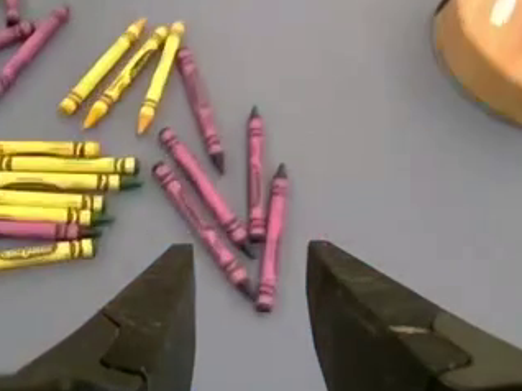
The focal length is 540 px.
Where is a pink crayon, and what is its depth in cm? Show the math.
Location: (220, 252)
Endpoints: (155, 164), (251, 294)
Size in pixels = sqrt((251 - 155)**2 + (294 - 164)**2) = 162 px
Actual size ~ 8.8 cm
Depth = focal length * actual size / size in pixels = 540 * 8.8 / 162 = 29.3 cm
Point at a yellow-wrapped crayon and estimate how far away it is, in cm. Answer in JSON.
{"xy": [66, 250], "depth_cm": 27.0}
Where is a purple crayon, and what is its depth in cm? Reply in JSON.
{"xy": [48, 25], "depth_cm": 32.9}
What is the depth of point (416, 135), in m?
0.366
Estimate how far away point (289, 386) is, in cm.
27.0
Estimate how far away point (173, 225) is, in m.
0.296
